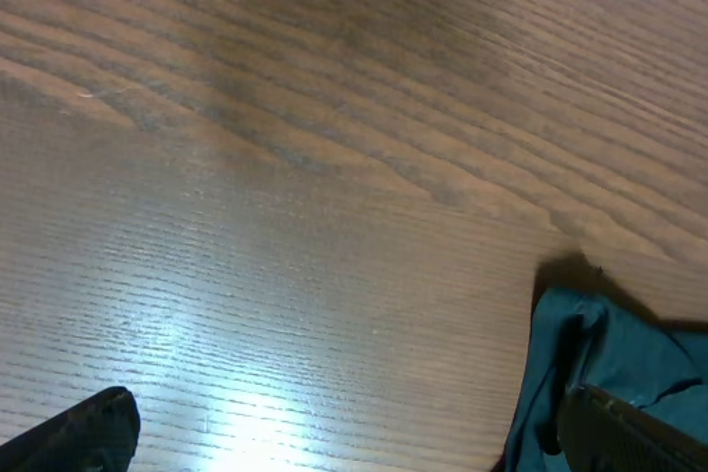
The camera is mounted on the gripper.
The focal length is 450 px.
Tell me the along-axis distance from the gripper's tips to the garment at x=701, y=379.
Close to 17.8 centimetres.

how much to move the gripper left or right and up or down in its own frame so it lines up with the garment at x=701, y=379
Move 25.5 centimetres right and 15.4 centimetres down.

